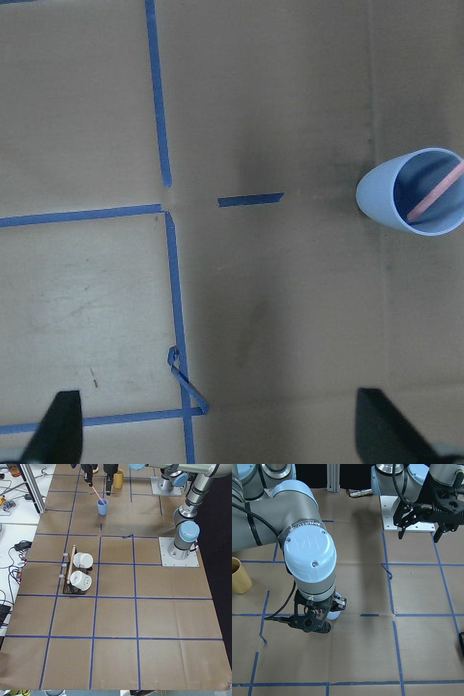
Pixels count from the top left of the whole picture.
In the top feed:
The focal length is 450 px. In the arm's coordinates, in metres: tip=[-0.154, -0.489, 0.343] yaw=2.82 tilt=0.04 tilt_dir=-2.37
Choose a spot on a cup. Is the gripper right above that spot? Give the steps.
Cup: at (440, 196)
Where the gripper would land: (192, 262)
Gap right in the picture: about 0.242 m
Gap up in the picture: about 0.072 m
Picture right, in the arm's axes = (cos(yaw), sin(yaw)) = (cos(2.82), sin(2.82)) = (-0.949, 0.316)
Picture up, in the arm's axes = (-sin(yaw), cos(yaw)) = (-0.316, -0.949)
Move = gap right * picture right + gap up * picture up = 0.242 * (-0.949, 0.316) + 0.072 * (-0.316, -0.949) = (-0.252, 0.008) m
New position = tip + move = (-0.154, -0.489) + (-0.252, 0.008) = (-0.406, -0.481) m
Length of the move = sqrt((-0.252)^2 + 0.008^2) = 0.252 m
Lined up (within 0.02 m)? 0.252 >= 0.02, so no
